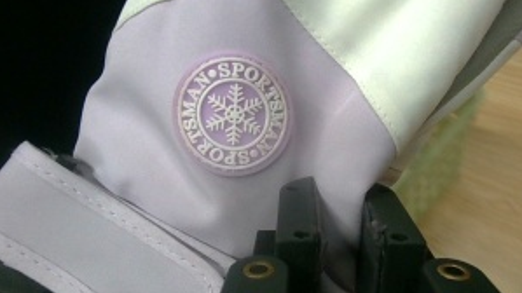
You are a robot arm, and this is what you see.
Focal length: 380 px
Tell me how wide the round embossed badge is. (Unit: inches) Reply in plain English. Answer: The round embossed badge is roughly 1.1 inches across.
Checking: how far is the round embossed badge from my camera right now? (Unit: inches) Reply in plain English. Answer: The round embossed badge appears at a camera distance of 3.5 inches.
